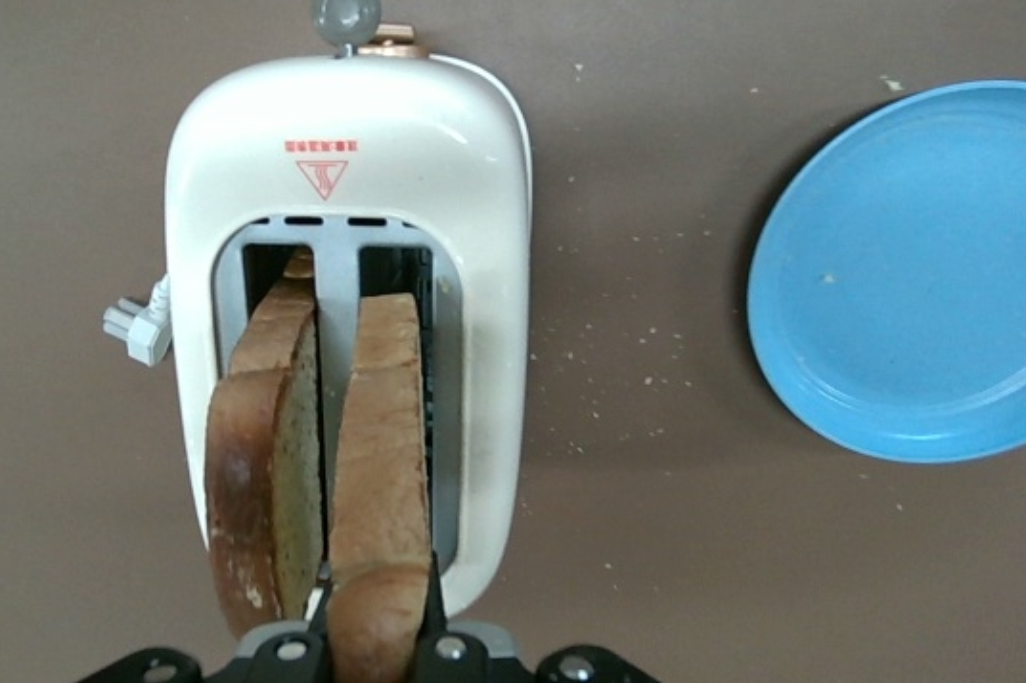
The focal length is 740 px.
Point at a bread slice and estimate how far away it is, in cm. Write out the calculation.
Pixel: (381, 532)
Endpoints: (334, 526), (427, 529)
Size in the image = sqrt((427 - 334)**2 + (529 - 526)**2) = 93 px
Actual size ~ 1.7 cm
Depth = focal length * actual size / size in the image = 740 * 1.7 / 93 = 13.5 cm
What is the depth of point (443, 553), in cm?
28.5
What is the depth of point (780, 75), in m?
0.370
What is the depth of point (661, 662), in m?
0.484
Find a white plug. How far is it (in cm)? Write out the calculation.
Pixel: (144, 326)
Endpoints: (135, 302), (165, 355)
Size in the image = sqrt((165 - 135)**2 + (355 - 302)**2) = 61 px
Actual size ~ 3.5 cm
Depth = focal length * actual size / size in the image = 740 * 3.5 / 61 = 42.5 cm
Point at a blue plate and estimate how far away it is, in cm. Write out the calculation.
Pixel: (892, 310)
Endpoints: (893, 104), (893, 458)
Size in the image = 458 - 104 = 354 px
Actual size ~ 18.8 cm
Depth = focal length * actual size / size in the image = 740 * 18.8 / 354 = 39.3 cm
